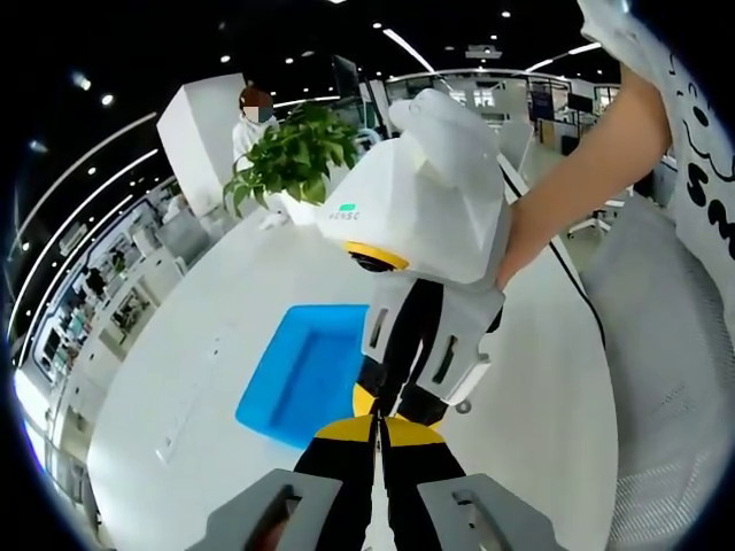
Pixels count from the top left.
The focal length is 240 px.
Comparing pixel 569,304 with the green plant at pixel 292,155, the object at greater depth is the green plant at pixel 292,155.
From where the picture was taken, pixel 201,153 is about 169.6 cm away.
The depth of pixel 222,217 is 192.5 cm.
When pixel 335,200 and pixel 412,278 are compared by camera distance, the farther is pixel 412,278.
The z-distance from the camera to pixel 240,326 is 39.6 cm.
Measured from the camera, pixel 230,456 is 21.9 cm away.
